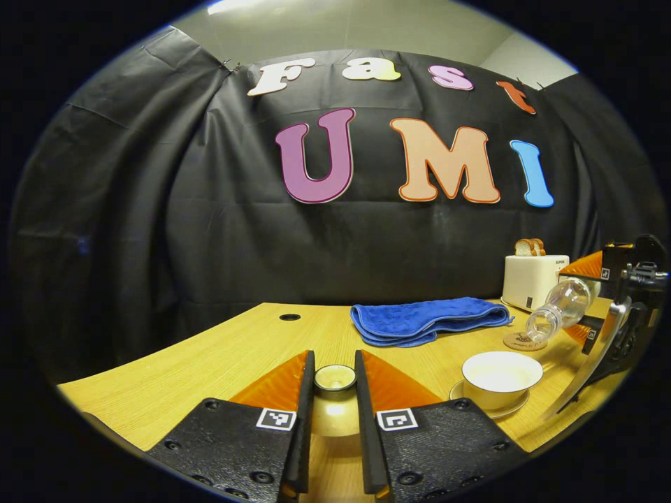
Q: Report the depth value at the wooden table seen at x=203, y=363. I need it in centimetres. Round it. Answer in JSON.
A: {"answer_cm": 24}
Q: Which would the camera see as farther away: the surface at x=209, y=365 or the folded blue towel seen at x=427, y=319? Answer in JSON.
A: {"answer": "folded blue towel seen at x=427, y=319"}
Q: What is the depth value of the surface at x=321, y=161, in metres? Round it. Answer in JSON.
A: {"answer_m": 0.61}
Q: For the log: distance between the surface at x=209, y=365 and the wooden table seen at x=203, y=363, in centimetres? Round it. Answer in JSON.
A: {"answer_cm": 1}
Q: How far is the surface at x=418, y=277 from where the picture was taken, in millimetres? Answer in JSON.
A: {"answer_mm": 619}
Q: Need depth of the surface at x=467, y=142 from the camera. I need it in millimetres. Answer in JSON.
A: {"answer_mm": 538}
